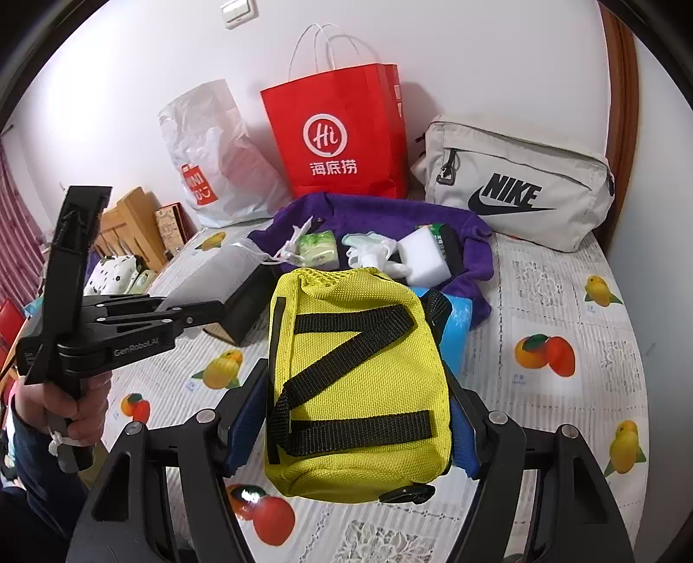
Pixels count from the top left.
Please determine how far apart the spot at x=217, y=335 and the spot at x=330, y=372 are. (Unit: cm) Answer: 29.3 cm
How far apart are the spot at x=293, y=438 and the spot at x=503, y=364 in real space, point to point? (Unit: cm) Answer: 24.3 cm
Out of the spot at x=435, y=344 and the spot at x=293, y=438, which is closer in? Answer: the spot at x=293, y=438
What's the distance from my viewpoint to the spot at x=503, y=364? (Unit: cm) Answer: 24.3 cm
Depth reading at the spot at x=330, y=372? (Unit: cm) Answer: 9.7 cm
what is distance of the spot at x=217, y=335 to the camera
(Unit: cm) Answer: 32.9 cm
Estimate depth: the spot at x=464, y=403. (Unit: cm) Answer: 8.0 cm
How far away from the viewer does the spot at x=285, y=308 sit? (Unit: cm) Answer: 11.8 cm
